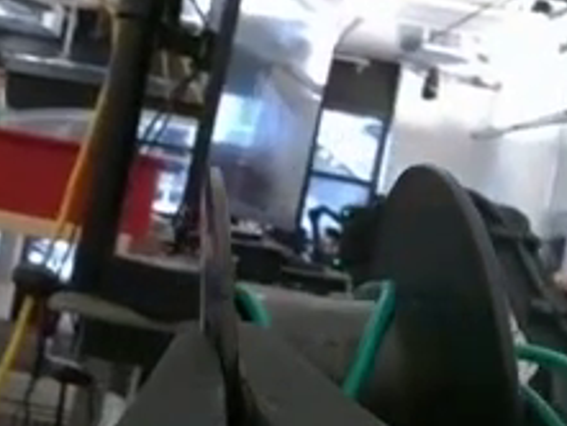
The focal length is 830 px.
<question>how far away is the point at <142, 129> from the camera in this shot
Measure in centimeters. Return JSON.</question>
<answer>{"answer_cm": 98}</answer>
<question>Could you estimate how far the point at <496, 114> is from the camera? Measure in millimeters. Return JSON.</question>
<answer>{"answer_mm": 5686}</answer>
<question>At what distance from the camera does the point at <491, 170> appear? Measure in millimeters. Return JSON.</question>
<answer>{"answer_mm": 5724}</answer>
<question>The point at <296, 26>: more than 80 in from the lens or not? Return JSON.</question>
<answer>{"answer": false}</answer>
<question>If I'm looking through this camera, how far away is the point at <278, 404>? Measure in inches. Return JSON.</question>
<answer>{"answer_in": 3}</answer>
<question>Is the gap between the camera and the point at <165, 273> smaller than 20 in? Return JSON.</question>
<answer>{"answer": false}</answer>
